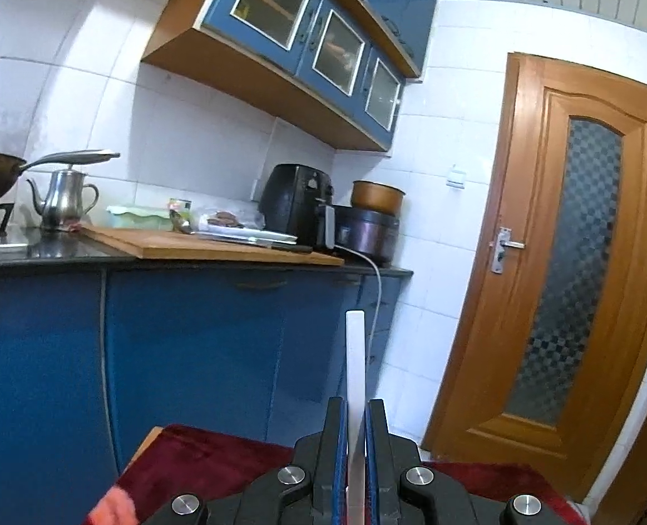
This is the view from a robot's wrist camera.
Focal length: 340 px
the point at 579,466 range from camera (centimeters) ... 94.9
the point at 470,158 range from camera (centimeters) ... 134.4
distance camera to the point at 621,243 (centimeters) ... 95.9
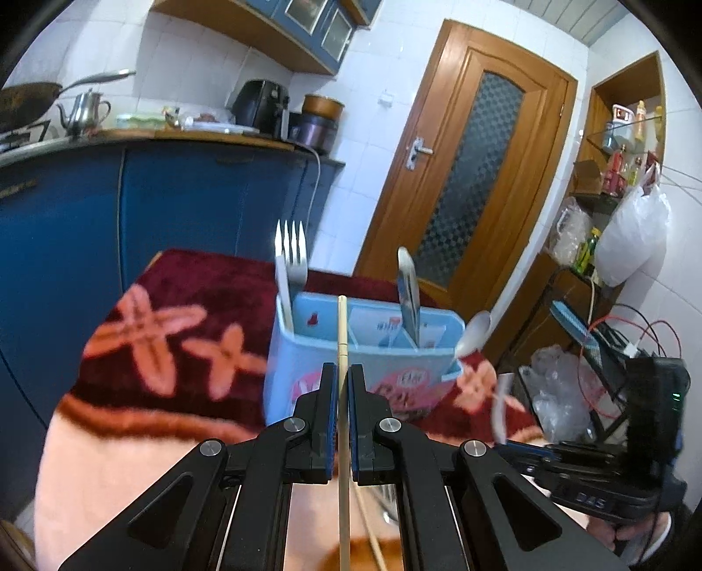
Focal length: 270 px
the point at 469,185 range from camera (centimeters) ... 121.0
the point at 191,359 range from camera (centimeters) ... 24.1
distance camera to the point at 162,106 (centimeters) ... 67.4
